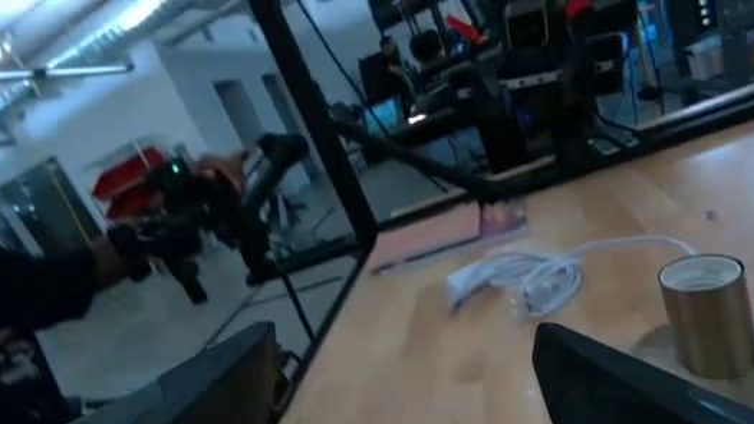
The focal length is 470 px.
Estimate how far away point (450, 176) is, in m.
0.748
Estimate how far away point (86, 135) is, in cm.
433.8
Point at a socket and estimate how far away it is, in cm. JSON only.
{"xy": [708, 316], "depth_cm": 25.8}
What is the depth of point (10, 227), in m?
4.363
